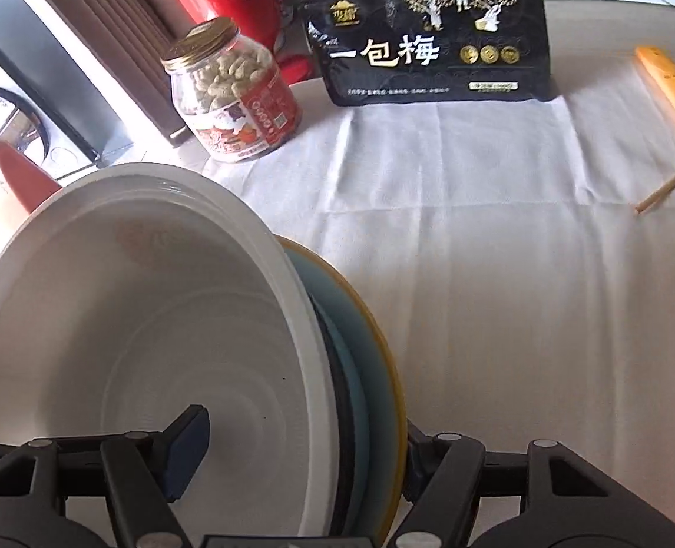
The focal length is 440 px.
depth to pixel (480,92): 39.6 cm
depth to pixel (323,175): 42.3 cm
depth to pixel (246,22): 106.8 cm
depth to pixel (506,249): 31.7 cm
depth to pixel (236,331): 14.9 cm
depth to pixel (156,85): 128.8 cm
